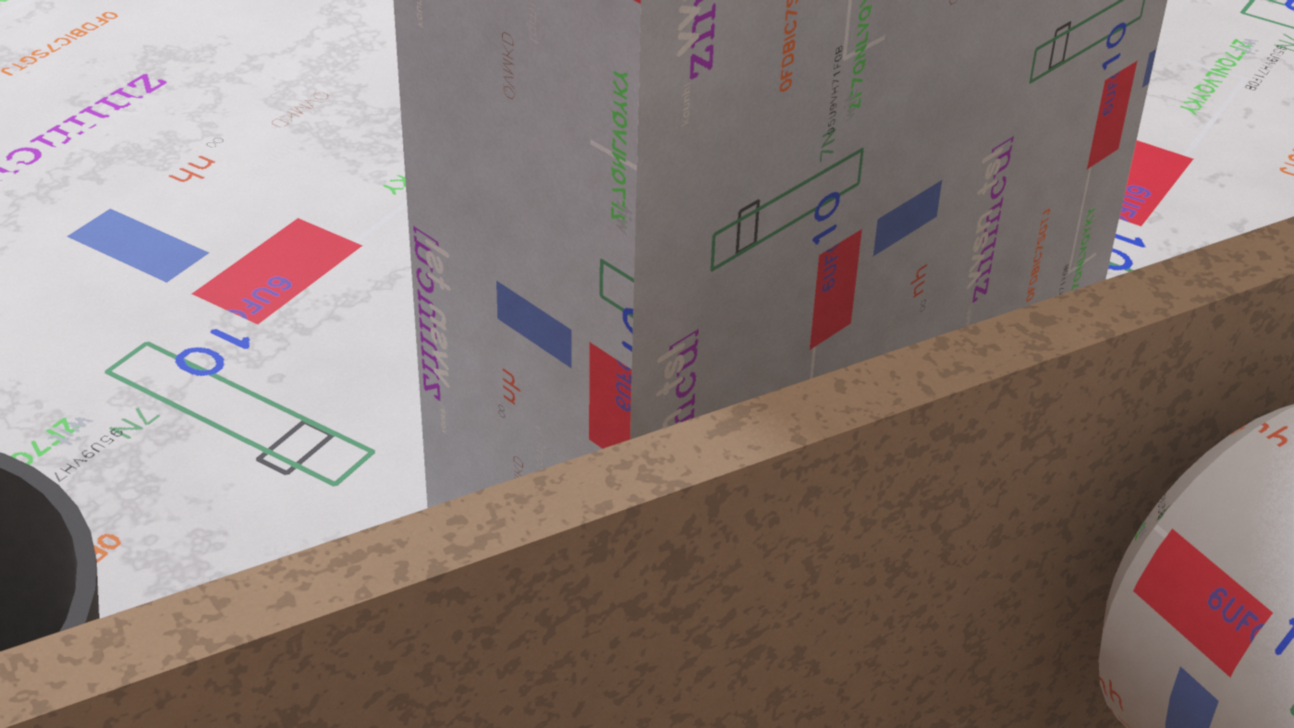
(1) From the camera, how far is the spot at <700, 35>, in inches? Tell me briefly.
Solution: I'd estimate 12.2 inches.
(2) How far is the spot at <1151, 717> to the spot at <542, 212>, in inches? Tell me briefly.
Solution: I get 5.4 inches.
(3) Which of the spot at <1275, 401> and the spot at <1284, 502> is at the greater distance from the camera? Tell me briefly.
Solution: the spot at <1275, 401>
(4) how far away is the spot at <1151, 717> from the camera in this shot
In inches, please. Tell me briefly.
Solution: Approximately 12.4 inches.
